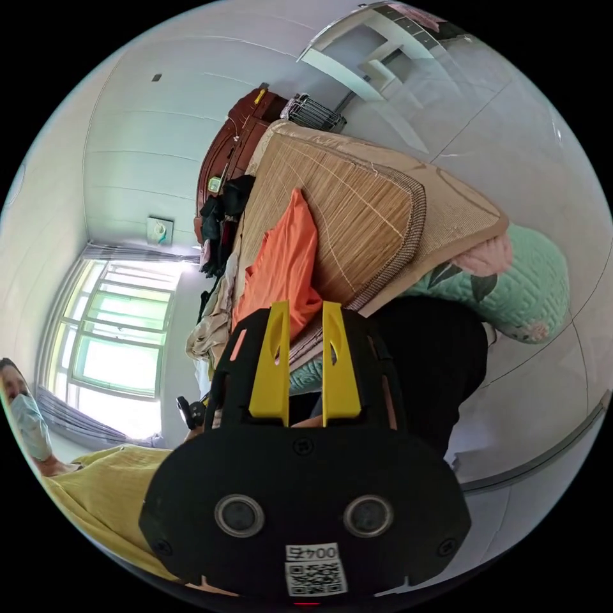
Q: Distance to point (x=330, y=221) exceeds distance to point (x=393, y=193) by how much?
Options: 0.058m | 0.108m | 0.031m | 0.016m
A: 0.108m
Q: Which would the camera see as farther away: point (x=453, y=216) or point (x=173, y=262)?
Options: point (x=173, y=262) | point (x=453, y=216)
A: point (x=173, y=262)
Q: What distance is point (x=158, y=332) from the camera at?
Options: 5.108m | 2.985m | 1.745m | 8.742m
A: 1.745m
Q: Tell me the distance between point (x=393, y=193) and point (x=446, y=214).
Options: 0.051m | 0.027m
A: 0.051m
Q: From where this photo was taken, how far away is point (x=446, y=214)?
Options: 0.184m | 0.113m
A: 0.113m
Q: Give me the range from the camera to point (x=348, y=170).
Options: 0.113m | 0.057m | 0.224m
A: 0.224m
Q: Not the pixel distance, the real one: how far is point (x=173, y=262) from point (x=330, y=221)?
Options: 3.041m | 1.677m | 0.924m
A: 3.041m
